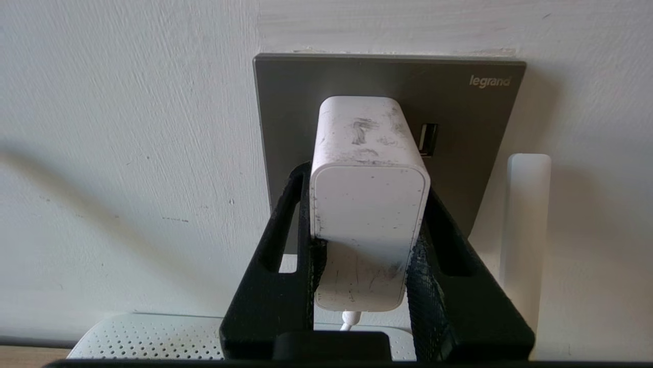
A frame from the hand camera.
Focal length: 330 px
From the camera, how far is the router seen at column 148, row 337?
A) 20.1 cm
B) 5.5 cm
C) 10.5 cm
A)
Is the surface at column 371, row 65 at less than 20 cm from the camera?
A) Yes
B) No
A)
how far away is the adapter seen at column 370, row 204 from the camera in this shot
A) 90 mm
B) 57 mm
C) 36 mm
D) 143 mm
A)
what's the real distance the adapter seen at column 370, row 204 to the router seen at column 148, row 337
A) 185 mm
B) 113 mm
A)
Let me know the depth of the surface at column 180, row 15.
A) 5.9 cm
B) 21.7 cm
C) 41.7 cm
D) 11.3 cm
D)
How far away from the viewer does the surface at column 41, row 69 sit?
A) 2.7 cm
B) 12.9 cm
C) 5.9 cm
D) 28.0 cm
B)
